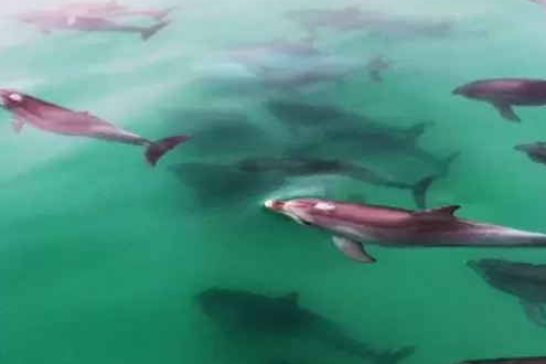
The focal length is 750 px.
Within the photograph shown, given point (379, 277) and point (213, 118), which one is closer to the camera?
point (379, 277)

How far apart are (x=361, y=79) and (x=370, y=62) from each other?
383 mm

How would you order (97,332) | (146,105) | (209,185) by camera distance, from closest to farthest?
(97,332) → (209,185) → (146,105)

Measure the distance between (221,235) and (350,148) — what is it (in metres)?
1.54

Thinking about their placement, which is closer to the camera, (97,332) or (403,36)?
(97,332)

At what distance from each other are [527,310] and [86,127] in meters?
4.14

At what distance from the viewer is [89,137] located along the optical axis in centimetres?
732

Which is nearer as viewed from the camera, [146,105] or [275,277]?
[275,277]

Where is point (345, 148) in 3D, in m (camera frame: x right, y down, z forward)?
(0.69, -0.32, 7.07)

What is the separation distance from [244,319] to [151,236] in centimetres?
147

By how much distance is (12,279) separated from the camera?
6292 millimetres

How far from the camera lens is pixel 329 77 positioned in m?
8.60

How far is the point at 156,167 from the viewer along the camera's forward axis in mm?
7461

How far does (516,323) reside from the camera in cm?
526

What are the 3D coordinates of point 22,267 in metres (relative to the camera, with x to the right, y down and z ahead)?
(-2.10, 0.73, 6.42)

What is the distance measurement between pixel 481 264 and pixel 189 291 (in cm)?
229

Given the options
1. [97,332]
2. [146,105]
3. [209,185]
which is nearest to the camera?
[97,332]

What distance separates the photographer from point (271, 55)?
9.14 m

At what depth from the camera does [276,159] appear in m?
6.75

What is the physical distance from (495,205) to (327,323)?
1.98 meters

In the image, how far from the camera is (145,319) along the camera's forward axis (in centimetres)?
579

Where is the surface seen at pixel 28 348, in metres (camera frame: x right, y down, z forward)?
(-1.83, 1.25, 5.66)

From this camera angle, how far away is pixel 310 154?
23.1ft
